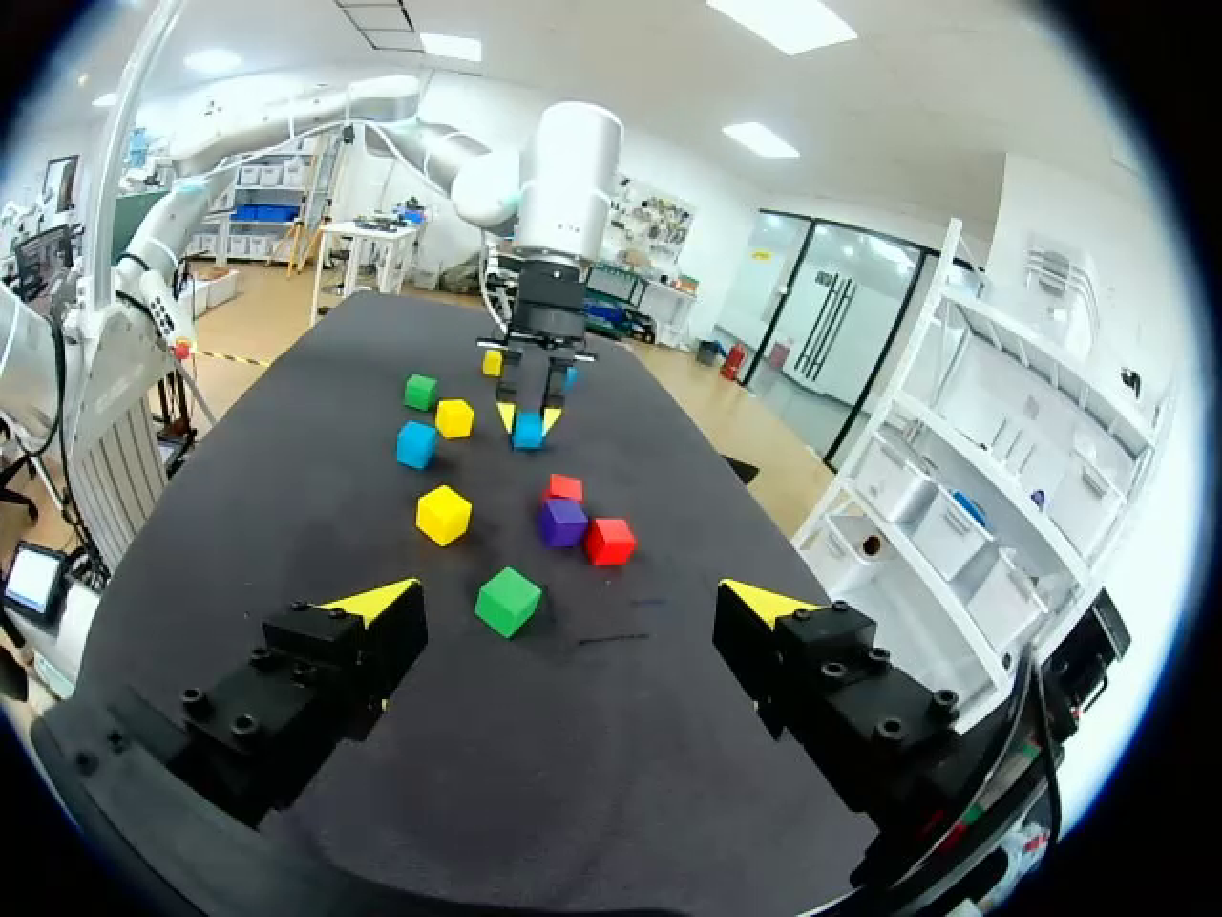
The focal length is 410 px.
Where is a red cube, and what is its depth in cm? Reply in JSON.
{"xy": [608, 535], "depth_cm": 32.8}
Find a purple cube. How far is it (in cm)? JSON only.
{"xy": [562, 516], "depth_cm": 33.0}
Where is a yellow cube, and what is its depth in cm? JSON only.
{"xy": [443, 514], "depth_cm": 28.3}
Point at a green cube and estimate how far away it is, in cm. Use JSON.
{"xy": [506, 602], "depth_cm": 23.8}
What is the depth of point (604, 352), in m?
0.906
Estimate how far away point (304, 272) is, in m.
3.247
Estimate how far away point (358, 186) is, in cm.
330.3
